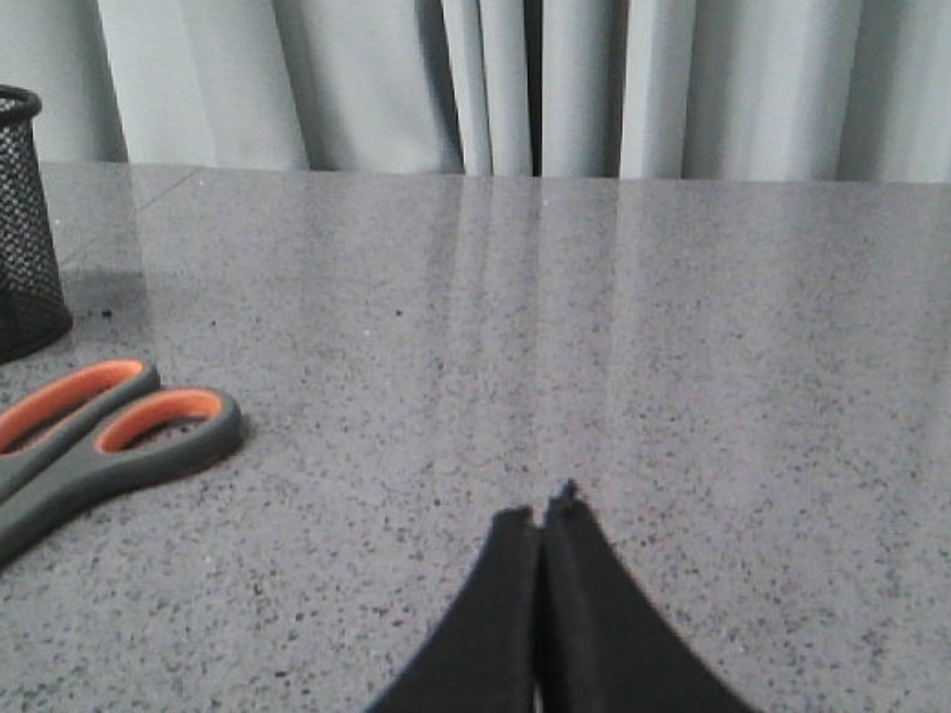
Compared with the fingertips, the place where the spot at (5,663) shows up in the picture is lower.
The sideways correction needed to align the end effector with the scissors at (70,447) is 149 mm left.
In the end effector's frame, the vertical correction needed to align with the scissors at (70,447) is 65 mm down.
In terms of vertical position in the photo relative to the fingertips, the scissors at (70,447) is further up.
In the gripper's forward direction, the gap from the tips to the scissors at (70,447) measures 159 mm.
